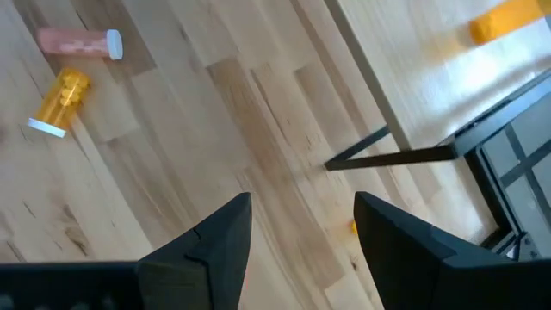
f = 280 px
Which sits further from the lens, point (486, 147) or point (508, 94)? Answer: Point (486, 147) is the more distant one.
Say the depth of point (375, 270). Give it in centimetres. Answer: That's 8.9 cm.
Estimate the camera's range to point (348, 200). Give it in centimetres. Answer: 34.2 cm.
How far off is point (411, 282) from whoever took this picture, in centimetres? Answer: It's about 6.9 cm away.
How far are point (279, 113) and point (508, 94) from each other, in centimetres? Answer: That's roughly 21.3 cm.
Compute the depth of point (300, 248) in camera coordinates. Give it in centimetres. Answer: 31.9 cm from the camera.
